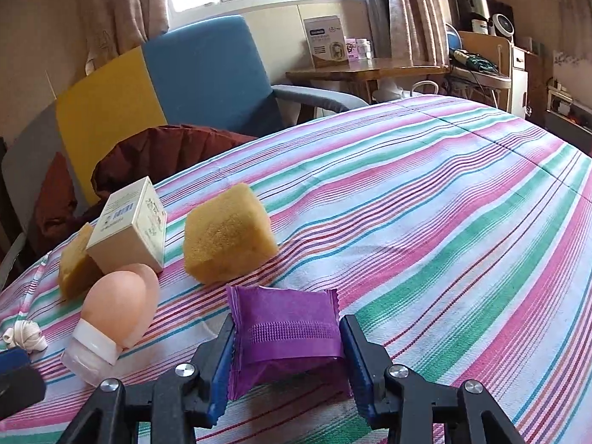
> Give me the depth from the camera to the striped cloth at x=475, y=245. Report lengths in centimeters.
The z-distance from the camera to the striped cloth at x=475, y=245 is 14.5 cm.
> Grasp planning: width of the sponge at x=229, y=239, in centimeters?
The sponge at x=229, y=239 is roughly 6.0 cm across.
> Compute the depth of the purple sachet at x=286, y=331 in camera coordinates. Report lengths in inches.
Seen from the camera, the purple sachet at x=286, y=331 lies at a depth of 3.8 in.
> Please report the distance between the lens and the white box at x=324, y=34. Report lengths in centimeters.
The white box at x=324, y=34 sits 78.0 cm from the camera.
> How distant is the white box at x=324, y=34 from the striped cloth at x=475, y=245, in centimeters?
The Euclidean distance from the striped cloth at x=475, y=245 to the white box at x=324, y=34 measures 108.2 cm.
